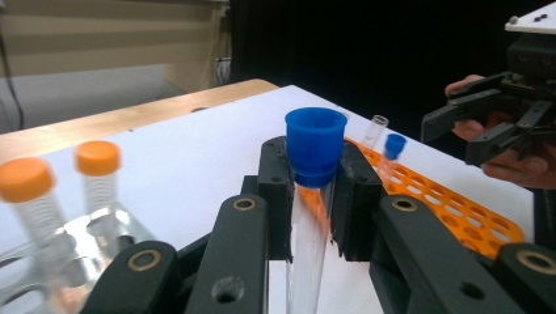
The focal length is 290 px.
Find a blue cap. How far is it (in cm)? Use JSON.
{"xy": [307, 153], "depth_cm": 8.6}
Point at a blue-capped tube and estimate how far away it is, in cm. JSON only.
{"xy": [325, 141], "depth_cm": 8.4}
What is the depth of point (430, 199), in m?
0.33
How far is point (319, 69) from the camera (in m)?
1.34
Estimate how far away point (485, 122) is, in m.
0.29
